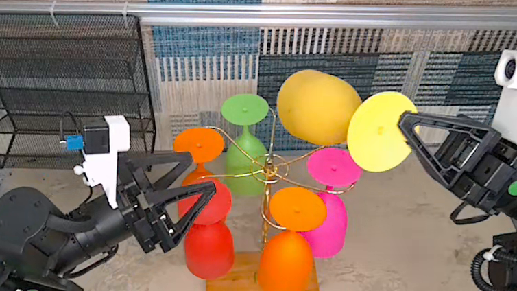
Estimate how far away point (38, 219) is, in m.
0.488
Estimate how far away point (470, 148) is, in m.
0.491
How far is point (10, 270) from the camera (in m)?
0.558
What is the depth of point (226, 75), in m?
1.115
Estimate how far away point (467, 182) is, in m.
0.480
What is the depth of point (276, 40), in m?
1.052
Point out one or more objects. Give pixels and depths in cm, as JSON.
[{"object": "green wine glass", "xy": [245, 174], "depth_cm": 77.1}]
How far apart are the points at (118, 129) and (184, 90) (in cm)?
64.4
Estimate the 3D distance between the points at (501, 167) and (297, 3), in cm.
64.0
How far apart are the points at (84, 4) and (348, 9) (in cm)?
49.6
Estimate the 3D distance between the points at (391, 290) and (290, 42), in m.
0.532
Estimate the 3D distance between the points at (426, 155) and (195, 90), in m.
0.727
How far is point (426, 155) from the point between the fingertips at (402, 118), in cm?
4.2
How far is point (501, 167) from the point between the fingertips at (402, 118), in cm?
9.6
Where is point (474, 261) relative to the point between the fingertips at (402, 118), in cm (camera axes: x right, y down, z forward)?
9.6, 14.1, 5.8
